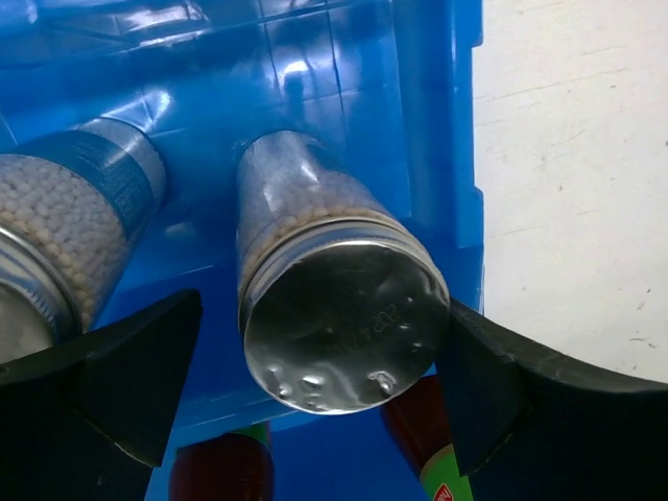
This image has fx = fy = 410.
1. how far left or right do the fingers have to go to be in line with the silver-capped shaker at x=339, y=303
right 0.9 centimeters
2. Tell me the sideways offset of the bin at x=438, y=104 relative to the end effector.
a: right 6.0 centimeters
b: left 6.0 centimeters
a: right 6.0 centimeters
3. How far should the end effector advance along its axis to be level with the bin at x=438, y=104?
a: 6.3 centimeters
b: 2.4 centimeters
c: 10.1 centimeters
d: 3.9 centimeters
c: 10.1 centimeters
